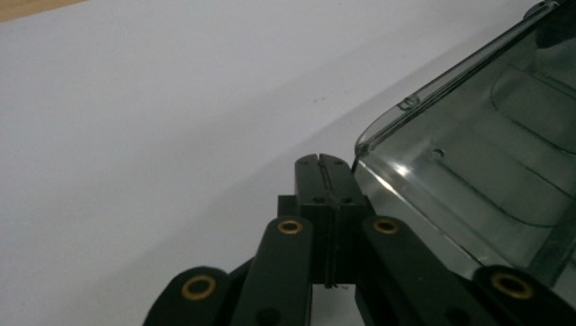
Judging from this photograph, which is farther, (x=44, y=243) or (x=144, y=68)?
(x=144, y=68)

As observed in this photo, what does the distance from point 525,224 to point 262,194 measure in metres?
0.10

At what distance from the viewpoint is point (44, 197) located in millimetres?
121

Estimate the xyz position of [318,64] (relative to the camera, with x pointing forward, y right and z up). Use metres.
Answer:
(0.184, 0.019, 0.062)

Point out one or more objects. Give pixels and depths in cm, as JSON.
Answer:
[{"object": "box", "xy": [476, 156], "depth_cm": 13.7}]

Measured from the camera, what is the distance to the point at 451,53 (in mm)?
201

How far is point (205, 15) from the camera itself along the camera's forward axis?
210 mm

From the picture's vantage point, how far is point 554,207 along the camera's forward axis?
11.7 centimetres

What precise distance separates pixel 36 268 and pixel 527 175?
0.661ft

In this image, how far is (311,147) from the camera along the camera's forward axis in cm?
14.5

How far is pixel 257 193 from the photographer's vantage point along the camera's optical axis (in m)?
0.13

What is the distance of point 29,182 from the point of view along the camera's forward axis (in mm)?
125

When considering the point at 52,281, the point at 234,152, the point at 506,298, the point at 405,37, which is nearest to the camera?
the point at 506,298

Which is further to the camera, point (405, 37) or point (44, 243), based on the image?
point (405, 37)

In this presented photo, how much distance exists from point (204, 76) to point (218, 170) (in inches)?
2.64

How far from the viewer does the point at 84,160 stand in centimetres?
13.3

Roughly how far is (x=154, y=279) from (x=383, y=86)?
0.506 feet

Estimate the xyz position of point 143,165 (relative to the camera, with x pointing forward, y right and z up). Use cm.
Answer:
(13.4, -6.6, -0.1)
